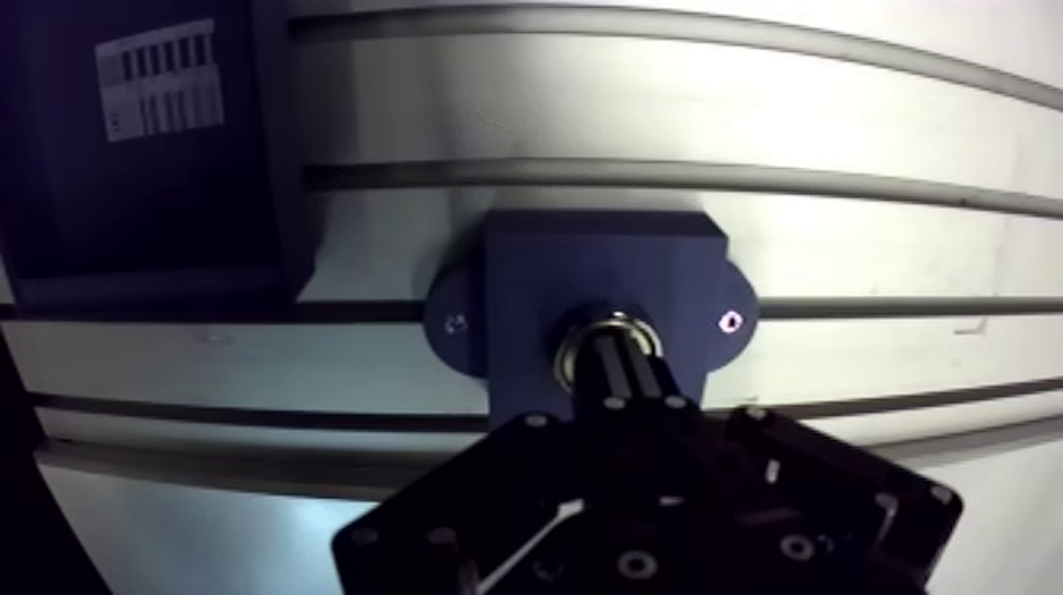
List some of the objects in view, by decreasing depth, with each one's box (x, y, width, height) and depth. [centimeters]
- blue mounting block: [424, 210, 335, 216], 18.8 cm
- dark blue bin: [0, 0, 313, 318], 18.1 cm

